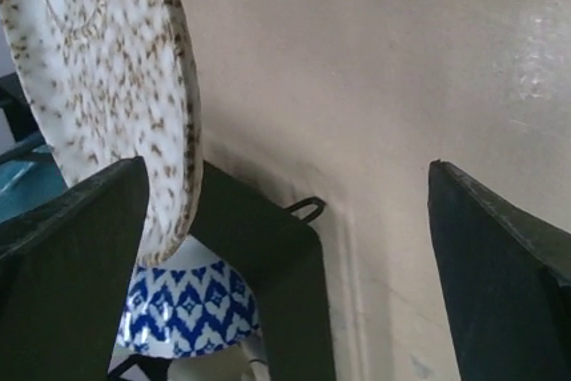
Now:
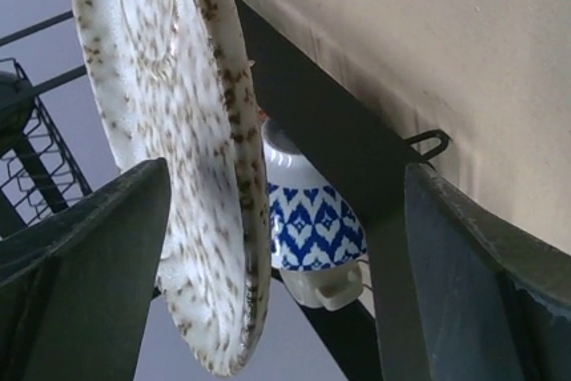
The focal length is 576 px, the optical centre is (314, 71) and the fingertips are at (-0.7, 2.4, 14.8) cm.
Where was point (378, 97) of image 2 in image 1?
[256, 179]
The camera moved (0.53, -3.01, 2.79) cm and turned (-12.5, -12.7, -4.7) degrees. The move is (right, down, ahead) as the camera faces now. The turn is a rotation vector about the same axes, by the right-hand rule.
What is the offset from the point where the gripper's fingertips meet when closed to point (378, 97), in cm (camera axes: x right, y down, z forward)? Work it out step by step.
In image 1: (256, 179)
Lens distortion: small
With the camera's turn undone = (256, 179) rotated by (12.5, 12.7, 4.7) degrees = (381, 52)
Parallax in y = 52 - 97 = -45 px
Pixels from centre = 52 - 71 = -19 px
Depth = (focal length × move down - pixels from centre × move ahead) / parallax = (576 × (-3.01) - (-19) × 2.79) / (-45) = (-1733.76 - (-53.01)) / (-45) = -1680.75 / (-45) = 37.4 cm
Right of the camera = (x - centre x) × depth / focal length = (378 - 314) × 37.4 / 576 = 4.2 cm
Down from the camera = (y - centre y) × depth / focal length = (97 - 71) × 37.4 / 576 = 1.7 cm
From the fingertips = (right, down, depth) - fingertips = (4.2, 1.7, 37.4) - (-0.7, 2.4, 14.8) = (4.9, -0.7, 22.6) cm
If I closed now, would that point be between the fingertips? no
